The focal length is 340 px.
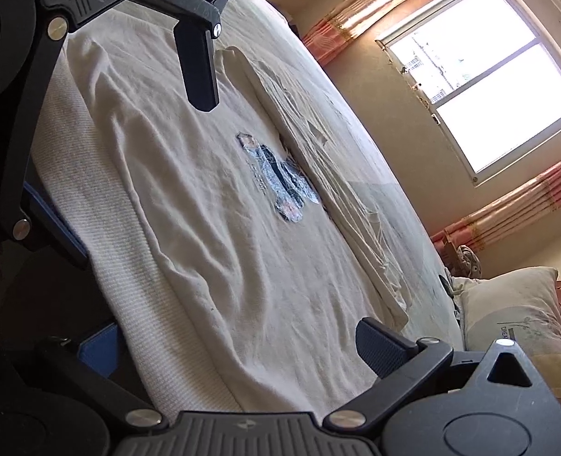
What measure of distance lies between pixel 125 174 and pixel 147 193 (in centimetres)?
1.7

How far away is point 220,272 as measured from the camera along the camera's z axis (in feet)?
0.64

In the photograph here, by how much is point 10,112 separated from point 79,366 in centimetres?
6.9

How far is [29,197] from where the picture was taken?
84 millimetres

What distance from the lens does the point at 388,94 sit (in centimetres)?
249.4

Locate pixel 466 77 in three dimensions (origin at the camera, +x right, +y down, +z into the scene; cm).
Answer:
(152.0, -120.4, 230.1)

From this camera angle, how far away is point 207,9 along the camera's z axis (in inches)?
4.99

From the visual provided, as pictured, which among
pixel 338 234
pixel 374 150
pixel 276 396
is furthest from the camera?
pixel 374 150

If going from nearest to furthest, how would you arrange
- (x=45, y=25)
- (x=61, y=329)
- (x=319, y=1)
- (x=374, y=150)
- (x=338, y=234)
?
(x=45, y=25) < (x=61, y=329) < (x=338, y=234) < (x=374, y=150) < (x=319, y=1)

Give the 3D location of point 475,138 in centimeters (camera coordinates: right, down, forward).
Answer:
(154.8, -70.1, 235.4)

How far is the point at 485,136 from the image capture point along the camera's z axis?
2.31 metres

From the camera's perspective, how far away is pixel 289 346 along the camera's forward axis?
219mm

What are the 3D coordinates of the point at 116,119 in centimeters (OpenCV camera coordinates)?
(-9.7, -6.6, 18.5)

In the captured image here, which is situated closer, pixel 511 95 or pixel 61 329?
pixel 61 329

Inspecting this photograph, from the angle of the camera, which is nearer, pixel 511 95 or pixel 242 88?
pixel 242 88

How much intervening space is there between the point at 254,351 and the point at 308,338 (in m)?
0.07

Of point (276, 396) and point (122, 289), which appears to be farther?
point (276, 396)

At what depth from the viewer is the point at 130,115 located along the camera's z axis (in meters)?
0.19

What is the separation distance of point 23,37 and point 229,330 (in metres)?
0.16

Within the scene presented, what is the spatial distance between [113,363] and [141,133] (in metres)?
0.14

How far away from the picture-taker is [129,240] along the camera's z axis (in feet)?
0.52

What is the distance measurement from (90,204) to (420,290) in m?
0.66

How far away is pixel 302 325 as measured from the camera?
24.7 cm
